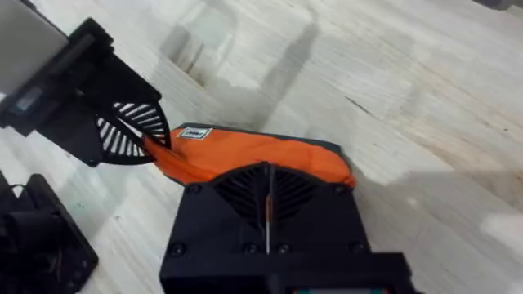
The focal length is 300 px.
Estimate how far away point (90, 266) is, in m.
0.422
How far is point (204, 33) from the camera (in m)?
0.398
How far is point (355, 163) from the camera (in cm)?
30.5
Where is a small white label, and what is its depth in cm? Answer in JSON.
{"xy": [191, 133], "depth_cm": 32.7}
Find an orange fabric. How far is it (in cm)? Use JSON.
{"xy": [198, 159], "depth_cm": 27.7}
